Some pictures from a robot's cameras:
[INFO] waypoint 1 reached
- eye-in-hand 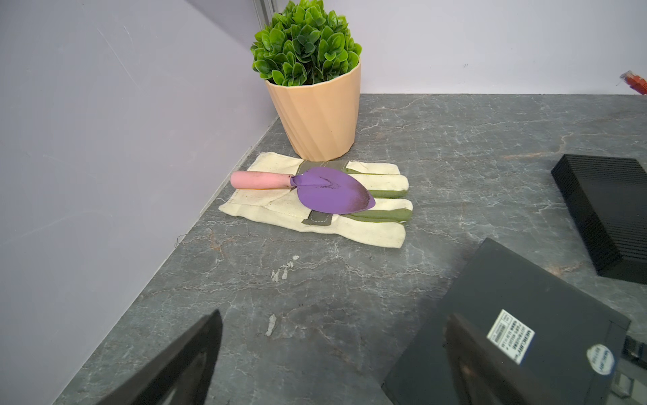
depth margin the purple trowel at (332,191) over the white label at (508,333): 12.0 cm.
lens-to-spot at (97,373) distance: 21.3 cm.
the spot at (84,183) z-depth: 24.8 cm.
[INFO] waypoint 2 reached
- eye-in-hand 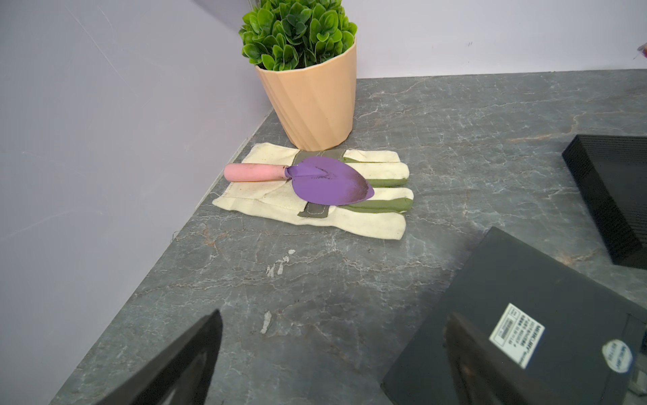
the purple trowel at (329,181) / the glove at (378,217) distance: 7.1 cm.
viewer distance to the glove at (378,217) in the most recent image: 25.1 cm.
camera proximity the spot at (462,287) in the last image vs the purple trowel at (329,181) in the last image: The spot at (462,287) in the last image.
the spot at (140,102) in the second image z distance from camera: 29.3 cm.
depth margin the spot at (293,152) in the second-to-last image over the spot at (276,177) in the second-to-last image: 9.1 cm.
